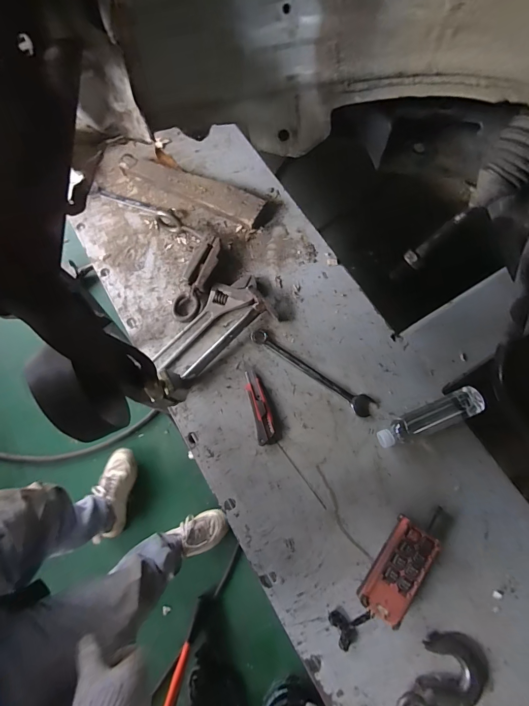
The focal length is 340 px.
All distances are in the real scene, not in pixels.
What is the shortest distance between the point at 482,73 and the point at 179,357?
639mm

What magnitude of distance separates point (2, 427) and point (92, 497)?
0.56 meters

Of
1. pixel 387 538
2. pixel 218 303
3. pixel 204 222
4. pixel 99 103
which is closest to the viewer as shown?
pixel 99 103

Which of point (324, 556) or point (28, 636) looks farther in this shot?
point (324, 556)

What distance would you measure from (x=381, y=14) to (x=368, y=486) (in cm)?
68.0

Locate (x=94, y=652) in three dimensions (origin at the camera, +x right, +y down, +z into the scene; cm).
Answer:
(-22.0, 38.8, 44.1)

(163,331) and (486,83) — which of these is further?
(163,331)

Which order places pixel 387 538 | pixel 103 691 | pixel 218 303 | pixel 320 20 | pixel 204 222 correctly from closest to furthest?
pixel 320 20
pixel 103 691
pixel 387 538
pixel 218 303
pixel 204 222

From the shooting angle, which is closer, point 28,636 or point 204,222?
point 28,636

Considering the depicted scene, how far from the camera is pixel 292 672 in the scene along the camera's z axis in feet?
3.41

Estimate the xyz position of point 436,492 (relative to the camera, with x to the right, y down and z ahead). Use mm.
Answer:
(328, 267, 650)

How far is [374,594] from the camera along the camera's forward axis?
576 mm

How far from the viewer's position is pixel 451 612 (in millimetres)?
614

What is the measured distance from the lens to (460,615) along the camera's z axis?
612 millimetres

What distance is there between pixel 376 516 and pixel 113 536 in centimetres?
90.7

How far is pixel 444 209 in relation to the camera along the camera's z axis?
1260 millimetres

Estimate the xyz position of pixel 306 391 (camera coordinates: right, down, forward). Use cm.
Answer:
(9.0, 8.2, 72.1)

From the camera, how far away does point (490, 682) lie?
0.58m

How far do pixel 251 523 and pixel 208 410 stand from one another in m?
0.23

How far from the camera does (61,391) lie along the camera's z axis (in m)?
0.37

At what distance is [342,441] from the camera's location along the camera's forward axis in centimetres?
69.5

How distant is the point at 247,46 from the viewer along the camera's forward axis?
0.38 meters

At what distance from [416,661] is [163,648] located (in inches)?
31.54
